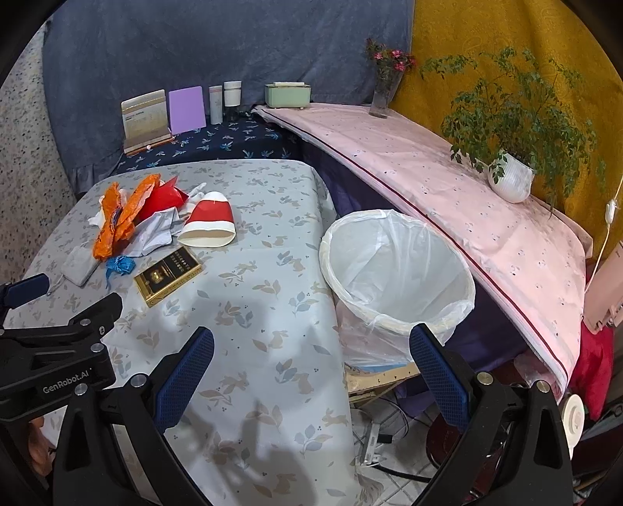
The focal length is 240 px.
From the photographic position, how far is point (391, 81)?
89.5 centimetres

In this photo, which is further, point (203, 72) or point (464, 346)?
point (203, 72)

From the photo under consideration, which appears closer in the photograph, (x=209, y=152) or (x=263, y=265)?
(x=263, y=265)

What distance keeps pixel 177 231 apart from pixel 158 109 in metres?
0.85

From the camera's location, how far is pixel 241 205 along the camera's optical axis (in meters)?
0.41

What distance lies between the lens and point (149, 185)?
1.031 ft

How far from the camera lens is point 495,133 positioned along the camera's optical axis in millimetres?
521

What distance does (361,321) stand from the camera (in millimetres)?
267

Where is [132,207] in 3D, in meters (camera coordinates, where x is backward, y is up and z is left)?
(-0.285, 0.083, 0.275)

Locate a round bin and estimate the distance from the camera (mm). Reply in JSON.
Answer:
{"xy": [393, 272], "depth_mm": 492}

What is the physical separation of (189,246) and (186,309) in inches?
4.39

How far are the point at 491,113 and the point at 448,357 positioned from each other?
0.86 metres

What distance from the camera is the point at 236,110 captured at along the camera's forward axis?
949 mm

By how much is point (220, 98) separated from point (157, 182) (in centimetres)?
81.3

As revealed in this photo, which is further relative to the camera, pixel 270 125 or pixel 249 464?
pixel 270 125

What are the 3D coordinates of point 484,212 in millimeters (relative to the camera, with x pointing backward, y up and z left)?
(-453, 116, -400)

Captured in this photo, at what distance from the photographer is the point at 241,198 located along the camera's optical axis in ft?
1.41

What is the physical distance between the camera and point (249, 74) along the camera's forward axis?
0.83m
